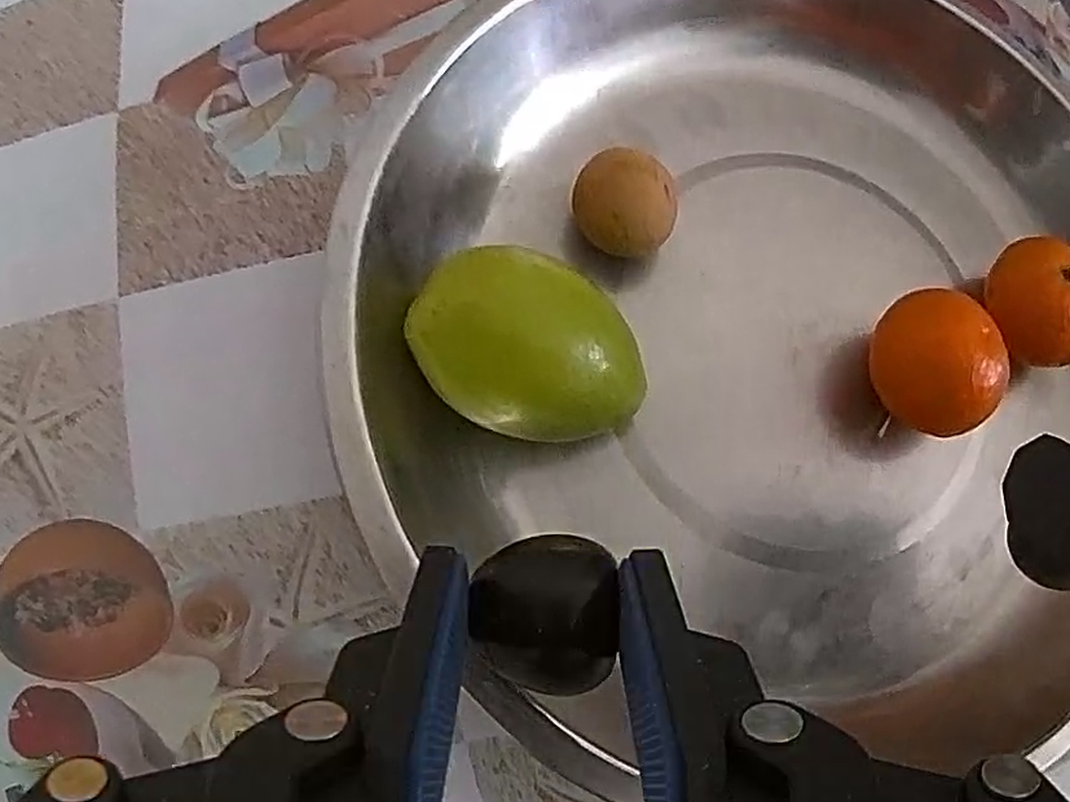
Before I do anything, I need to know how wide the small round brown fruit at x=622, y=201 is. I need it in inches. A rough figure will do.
1 inch

